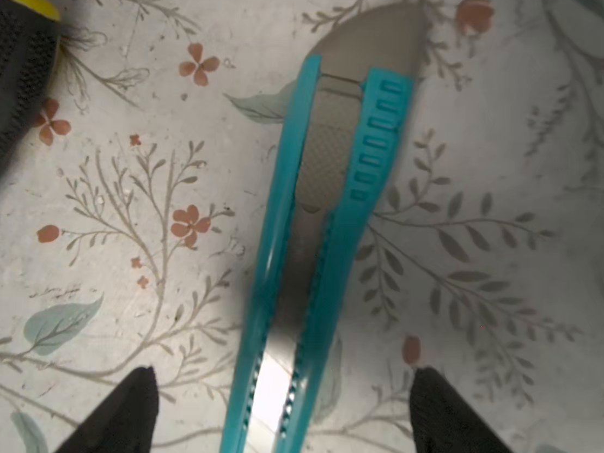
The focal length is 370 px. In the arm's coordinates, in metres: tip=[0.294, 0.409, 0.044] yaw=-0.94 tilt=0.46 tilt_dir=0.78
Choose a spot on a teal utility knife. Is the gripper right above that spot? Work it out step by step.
Teal utility knife: pixel (325, 155)
Where the gripper would land: (287, 349)
Offset right in the picture ≈ 0.012 m
Offset up in the picture ≈ 0.057 m
Picture right, in the arm's axes = (cos(yaw), sin(yaw)) = (cos(-0.94), sin(-0.94)) = (0.590, -0.808)
Picture up, in the arm's axes = (-sin(yaw), cos(yaw)) = (0.808, 0.590)
Move = offset right × picture right + offset up × picture up = 0.012 × (0.590, -0.808) + 0.057 × (0.808, 0.590) = (0.053, 0.024) m
New position = tip + move = (0.294, 0.409) + (0.053, 0.024) = (0.347, 0.433) m
Distance to move = √(0.053² + 0.024²) = 0.058 m
Lined up (within 0.02 m)? 0.058 ≥ 0.02, so no
